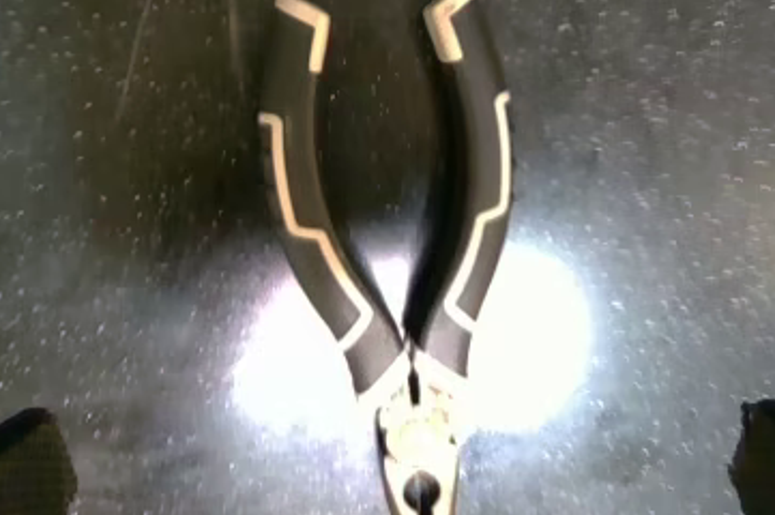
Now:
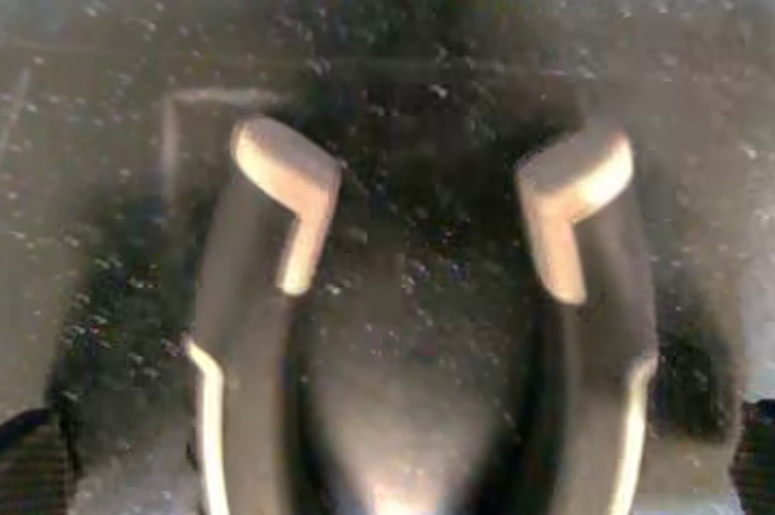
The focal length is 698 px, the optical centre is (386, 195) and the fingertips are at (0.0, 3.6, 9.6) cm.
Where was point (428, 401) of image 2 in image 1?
[395, 163]
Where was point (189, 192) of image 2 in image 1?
[246, 48]
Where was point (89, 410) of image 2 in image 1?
[198, 190]
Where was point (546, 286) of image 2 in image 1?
[441, 57]
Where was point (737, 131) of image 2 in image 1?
out of view
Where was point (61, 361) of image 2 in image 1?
[180, 160]
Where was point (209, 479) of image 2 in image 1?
[279, 191]
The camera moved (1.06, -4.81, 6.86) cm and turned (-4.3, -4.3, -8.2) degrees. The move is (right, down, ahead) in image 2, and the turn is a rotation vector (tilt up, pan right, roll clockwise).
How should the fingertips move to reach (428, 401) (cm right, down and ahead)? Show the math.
Match in image 1: (395, 163)
Lens distortion: small
Corrected for the turn = (395, 163) rotated by (4.3, 4.3, 8.2) degrees = (456, 116)
Parallax in y = 116 - 401 = -285 px
Pixels from centre = 116 - 195 = -79 px
Depth = (focal length × move down - pixels from centre × move ahead) / parallax = (698 × (-4.81) - (-79) × 6.86) / (-285) = (-3357.38 - (-541.94)) / (-285) = -2815.44 / (-285) = 9.9 cm
Right of the camera = (x - centre x) × depth / focal length = (428 - 386) × 9.9 / 698 = 0.6 cm
Down from the camera = (y - centre y) × depth / focal length = (401 - 195) × 9.9 / 698 = 2.9 cm
Offset = (right, down, depth) - fingertips = (0.6, 2.9, 9.9) - (0.0, 3.6, 9.6) = (0.6, -0.7, 0.3) cm
Between the fingers? maybe
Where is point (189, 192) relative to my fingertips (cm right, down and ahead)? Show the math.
Match in image 1: (246, 48)
Lens distortion: small
Corrected for the turn = (246, 48) rotated by (4.3, 4.3, 8.2) degrees = (324, -21)
Parallax in y = -21 - 192 = -213 px
Pixels from centre = -21 - 195 = -216 px
Depth = (focal length × move down - pixels from centre × move ahead) / parallax = (698 × (-4.81) - (-216) × 6.86) / (-213) = (-3357.38 - (-1481.76)) / (-213) = -1875.62 / (-213) = 8.8 cm
Right of the camera = (x - centre x) × depth / focal length = (189 - 386) × 8.8 / 698 = -2.5 cm
Down from the camera = (y - centre y) × depth / focal length = (192 - 195) × 8.8 / 698 = 0.0 cm
Offset = (right, down, depth) - fingertips = (-2.5, 0.0, 8.8) - (0.0, 3.6, 9.6) = (-2.5, -3.6, -0.8) cm
Between the fingers? no
